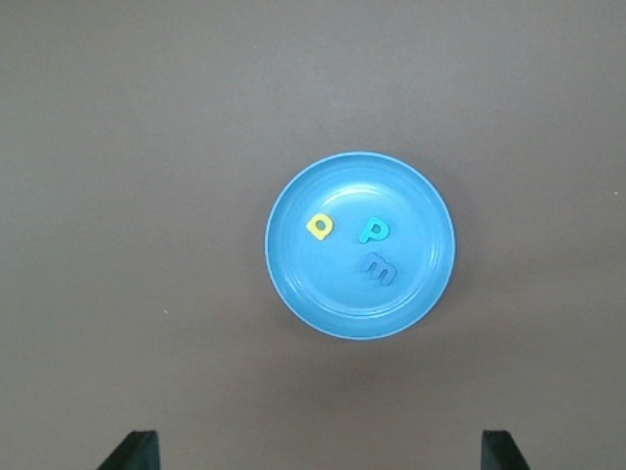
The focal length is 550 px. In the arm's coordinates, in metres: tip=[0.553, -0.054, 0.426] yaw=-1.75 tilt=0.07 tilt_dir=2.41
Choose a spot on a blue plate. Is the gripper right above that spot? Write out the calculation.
Blue plate: pixel (360, 240)
Spot straight below the gripper: (362, 236)
Offset right in the picture ≈ -0.002 m
Offset up in the picture ≈ -0.004 m
Picture right, in the arm's axes = (cos(yaw), sin(yaw)) = (cos(-1.75), sin(-1.75)) = (-0.178, -0.984)
Picture up, in the arm's axes = (-sin(yaw), cos(yaw)) = (0.984, -0.178)
Move = offset right · picture right + offset up · picture up = -0.002 · (-0.178, -0.984) + (-0.004) · (0.984, -0.178) = (-0.004, 0.003) m
Target = tip + move = (0.553, -0.054) + (-0.004, 0.003) = (0.549, -0.051) m
Length of the move = √((-0.004)² + 0.003²) = 0.005 m
Lined up (within 0.02 m)? 0.005 < 0.02, so yes
